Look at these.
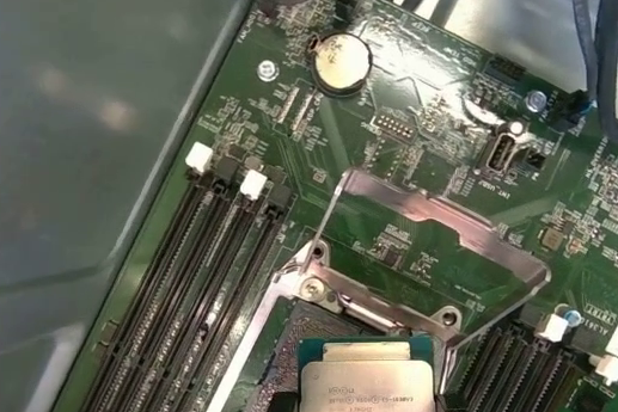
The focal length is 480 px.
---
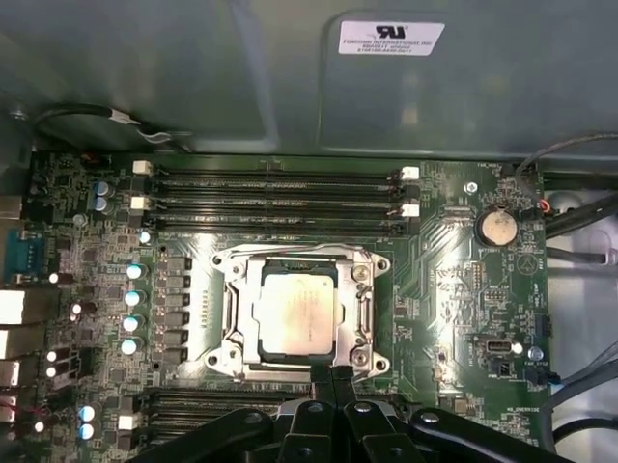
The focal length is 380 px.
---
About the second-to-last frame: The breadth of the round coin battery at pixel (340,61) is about 0.023 metres.
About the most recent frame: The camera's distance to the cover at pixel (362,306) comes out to 0.211 metres.
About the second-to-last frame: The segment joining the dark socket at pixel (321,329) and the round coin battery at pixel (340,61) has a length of 0.098 metres.
